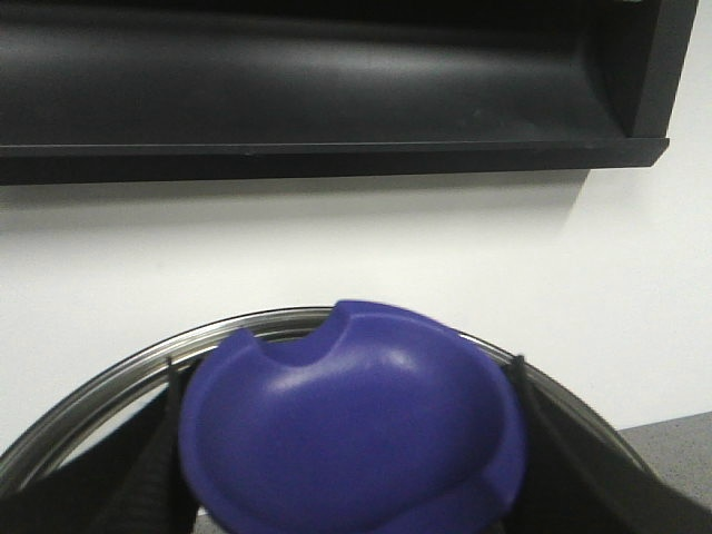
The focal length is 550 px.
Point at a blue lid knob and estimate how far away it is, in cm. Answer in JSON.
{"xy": [374, 425], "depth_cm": 9.7}
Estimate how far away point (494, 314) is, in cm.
49.9
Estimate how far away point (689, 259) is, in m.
0.547
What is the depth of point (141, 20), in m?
0.324
